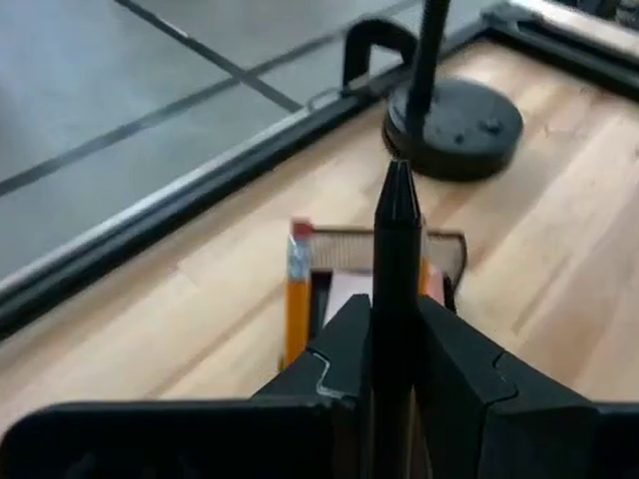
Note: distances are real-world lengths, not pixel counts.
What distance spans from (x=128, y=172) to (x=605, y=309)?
5.541 ft

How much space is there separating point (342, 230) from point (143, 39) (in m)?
2.44

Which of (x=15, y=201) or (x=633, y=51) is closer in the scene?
(x=633, y=51)

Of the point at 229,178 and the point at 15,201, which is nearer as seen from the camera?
the point at 229,178

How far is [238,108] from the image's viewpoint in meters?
1.94

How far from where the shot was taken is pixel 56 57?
2.19 meters

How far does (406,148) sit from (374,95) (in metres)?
0.09

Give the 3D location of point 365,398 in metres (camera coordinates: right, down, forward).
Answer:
(0.008, 0.028, 0.076)

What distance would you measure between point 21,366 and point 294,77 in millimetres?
2035

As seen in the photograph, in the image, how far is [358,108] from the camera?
42.3cm

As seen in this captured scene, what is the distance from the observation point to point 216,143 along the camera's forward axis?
70.52 inches

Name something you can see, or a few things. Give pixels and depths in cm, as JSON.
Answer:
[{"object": "black pen", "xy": [396, 260], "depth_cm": 9.0}]

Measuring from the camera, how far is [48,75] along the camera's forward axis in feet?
6.86

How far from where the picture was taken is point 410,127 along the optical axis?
14.82 inches

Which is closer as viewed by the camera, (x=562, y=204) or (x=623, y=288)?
(x=623, y=288)

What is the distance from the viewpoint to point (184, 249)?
0.32m

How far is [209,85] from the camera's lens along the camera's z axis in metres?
2.06

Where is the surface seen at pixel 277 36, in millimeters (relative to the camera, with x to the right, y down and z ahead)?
(-223, -1105, 2378)
